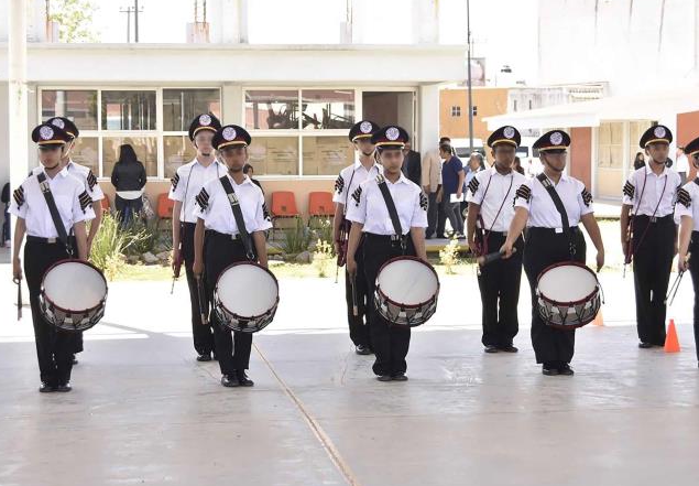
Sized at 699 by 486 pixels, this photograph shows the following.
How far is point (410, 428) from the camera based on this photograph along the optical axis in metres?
7.95

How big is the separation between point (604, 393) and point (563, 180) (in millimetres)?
1739

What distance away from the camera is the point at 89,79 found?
2181 centimetres

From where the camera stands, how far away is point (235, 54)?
72.4 feet

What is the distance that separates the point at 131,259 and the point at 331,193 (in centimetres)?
494

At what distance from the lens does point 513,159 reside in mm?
10892

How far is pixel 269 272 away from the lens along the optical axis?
9119 millimetres

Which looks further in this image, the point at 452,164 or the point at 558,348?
the point at 452,164

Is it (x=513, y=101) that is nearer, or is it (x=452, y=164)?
(x=452, y=164)

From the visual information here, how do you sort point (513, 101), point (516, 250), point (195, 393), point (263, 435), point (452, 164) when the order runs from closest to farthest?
point (263, 435) < point (195, 393) < point (516, 250) < point (452, 164) < point (513, 101)

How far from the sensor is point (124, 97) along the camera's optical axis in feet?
75.2

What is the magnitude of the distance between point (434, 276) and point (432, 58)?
13561mm

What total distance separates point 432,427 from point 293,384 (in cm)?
186

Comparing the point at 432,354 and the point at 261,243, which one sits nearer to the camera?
the point at 261,243

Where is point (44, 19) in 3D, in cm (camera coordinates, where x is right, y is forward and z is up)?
(-518, 2231, 380)

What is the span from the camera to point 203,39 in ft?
86.4

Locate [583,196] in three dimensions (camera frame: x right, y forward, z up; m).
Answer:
(1.79, 9.99, 0.35)

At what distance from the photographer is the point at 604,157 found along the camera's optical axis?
4213cm

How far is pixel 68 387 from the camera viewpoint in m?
9.36

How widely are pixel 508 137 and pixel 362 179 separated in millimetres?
1286

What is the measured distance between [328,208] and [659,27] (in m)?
33.2

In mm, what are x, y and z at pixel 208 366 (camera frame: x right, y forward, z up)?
(-1118, 10438, -979)

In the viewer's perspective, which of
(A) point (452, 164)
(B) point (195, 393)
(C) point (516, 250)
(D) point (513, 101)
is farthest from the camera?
(D) point (513, 101)
